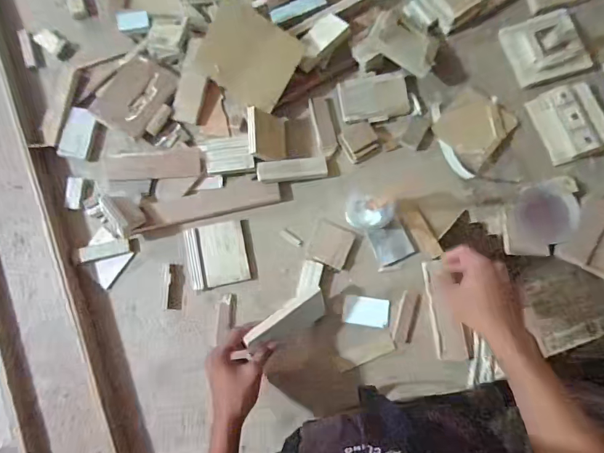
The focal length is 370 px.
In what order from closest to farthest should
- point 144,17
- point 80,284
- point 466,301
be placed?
point 466,301, point 80,284, point 144,17

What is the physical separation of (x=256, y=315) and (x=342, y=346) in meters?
0.154

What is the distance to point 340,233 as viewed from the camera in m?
0.650

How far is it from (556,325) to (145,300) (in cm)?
68.7

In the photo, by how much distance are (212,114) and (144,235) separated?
25.9 centimetres

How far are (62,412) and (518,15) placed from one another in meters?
1.099

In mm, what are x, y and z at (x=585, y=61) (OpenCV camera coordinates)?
(499, -292, 699)

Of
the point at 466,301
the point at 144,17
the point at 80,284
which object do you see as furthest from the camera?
the point at 144,17

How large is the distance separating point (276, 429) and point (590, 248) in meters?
0.587

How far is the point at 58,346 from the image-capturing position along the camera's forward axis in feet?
2.053

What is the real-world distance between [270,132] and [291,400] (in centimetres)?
46.9

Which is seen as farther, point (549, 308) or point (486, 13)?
point (486, 13)

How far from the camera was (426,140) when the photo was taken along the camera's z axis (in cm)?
68.7

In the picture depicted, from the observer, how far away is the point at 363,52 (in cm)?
67.5

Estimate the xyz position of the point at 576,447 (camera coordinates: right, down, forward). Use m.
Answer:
(0.261, 0.211, 0.376)

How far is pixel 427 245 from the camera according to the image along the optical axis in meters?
0.653

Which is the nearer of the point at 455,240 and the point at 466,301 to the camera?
the point at 466,301

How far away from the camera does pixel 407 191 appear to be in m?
0.677

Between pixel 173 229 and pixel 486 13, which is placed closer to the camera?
pixel 173 229

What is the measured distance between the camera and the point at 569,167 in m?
0.685

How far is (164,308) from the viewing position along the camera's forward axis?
63.3 centimetres

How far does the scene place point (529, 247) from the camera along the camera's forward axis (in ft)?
2.088

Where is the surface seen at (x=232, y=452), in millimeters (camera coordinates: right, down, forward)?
(-87, 281, 455)
